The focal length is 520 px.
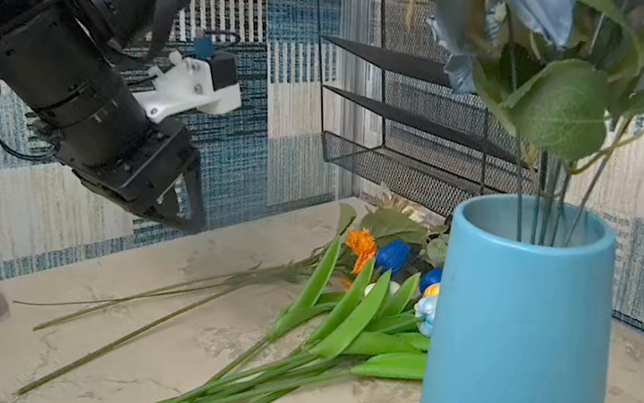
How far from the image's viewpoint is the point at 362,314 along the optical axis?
1.577 feet

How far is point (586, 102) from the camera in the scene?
0.602 ft

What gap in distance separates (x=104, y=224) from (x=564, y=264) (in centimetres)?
69.8

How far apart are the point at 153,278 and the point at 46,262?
0.186 m

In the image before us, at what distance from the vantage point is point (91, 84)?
0.375 metres

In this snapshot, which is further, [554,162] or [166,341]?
[166,341]

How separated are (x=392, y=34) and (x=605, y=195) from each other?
39.7 cm

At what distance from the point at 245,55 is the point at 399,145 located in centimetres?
27.5

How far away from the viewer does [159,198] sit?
1.390 feet

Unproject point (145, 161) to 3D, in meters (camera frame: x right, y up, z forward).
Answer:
(-0.124, 0.029, 0.399)

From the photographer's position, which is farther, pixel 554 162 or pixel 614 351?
pixel 614 351

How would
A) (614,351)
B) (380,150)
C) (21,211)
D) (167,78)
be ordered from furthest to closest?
1. (380,150)
2. (21,211)
3. (614,351)
4. (167,78)

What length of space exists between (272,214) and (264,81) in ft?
0.697

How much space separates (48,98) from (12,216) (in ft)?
1.330

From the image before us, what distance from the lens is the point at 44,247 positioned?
74.2 cm

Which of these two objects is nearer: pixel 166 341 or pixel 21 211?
pixel 166 341

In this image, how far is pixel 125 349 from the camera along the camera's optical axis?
0.526 m

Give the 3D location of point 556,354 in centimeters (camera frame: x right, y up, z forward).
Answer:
(9.5, -5.7, 20.1)

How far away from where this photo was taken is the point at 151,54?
382mm

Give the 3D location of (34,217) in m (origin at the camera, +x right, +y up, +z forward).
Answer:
(-0.356, -0.014, 0.726)

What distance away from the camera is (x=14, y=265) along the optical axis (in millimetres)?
730

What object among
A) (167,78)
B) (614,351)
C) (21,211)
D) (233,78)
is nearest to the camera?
(167,78)

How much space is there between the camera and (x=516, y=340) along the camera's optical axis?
20.3 cm
